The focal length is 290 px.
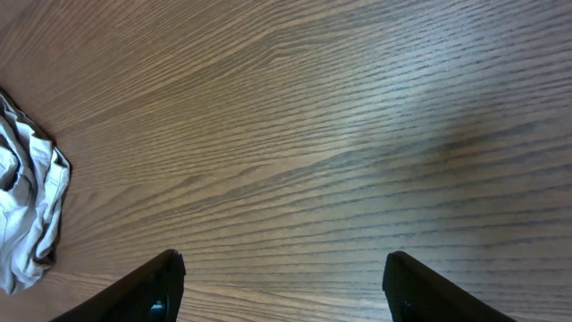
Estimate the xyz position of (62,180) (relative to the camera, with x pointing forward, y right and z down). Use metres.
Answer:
(0.403, -0.310, 0.029)

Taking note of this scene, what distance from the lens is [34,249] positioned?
428 mm

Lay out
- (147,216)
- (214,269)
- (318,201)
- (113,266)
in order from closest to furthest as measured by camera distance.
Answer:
1. (318,201)
2. (214,269)
3. (147,216)
4. (113,266)

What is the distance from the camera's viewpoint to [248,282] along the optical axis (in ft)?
0.925

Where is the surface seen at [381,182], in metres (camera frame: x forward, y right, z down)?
(0.207, 0.070, 0.016)

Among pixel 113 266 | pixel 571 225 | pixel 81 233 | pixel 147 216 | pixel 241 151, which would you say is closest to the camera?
pixel 571 225

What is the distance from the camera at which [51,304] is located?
49.7 centimetres

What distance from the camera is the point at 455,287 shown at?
0.067m

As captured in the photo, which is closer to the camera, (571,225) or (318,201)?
(571,225)

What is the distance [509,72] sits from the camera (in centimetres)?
16.4

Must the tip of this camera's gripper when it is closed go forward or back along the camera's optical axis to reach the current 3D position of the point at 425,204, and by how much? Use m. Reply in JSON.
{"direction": "forward", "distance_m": 0.101}

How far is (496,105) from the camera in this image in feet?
0.555

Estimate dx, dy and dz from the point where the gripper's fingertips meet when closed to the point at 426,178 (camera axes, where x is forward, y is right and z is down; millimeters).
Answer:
(99, 96, -22)

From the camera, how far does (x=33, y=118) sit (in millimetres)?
419

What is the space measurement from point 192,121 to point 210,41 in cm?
7.5

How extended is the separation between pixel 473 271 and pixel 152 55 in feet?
1.076

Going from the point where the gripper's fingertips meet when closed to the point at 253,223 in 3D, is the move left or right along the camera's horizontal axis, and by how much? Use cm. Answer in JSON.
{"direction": "left", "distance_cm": 2.7}

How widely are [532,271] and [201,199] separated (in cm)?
26.2

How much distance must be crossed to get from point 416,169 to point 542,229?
7.6cm

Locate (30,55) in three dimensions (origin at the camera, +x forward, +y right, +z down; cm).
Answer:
(39.3, -34.5, -14.2)

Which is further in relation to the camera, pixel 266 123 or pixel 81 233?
pixel 81 233

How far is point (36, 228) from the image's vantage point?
417 millimetres

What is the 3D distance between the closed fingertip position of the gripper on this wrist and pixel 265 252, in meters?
0.179

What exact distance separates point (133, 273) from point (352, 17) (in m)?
0.197

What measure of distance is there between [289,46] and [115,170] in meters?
0.263

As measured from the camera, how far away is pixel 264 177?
0.827 ft

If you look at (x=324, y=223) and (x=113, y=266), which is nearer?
(x=324, y=223)
